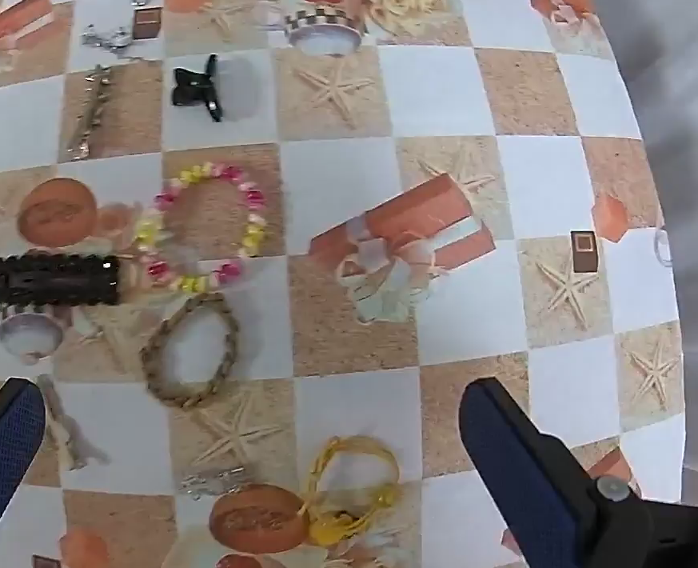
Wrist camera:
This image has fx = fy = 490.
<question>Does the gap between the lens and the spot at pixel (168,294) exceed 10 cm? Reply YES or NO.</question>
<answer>YES</answer>
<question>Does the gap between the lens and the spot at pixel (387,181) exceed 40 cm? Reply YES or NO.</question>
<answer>NO</answer>
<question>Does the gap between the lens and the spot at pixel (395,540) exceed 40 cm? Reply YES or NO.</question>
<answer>NO</answer>
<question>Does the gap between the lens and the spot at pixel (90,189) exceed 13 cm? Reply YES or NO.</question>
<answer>YES</answer>
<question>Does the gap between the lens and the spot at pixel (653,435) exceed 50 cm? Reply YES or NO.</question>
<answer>NO</answer>
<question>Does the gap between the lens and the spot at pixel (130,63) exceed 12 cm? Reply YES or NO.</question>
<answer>YES</answer>
